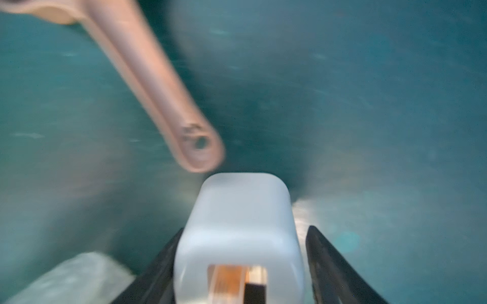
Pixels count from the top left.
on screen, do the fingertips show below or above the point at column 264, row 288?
above
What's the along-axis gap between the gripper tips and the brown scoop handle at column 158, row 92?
23 mm
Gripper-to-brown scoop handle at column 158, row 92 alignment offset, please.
42 mm left; 73 mm up
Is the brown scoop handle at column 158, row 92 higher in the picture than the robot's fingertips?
yes
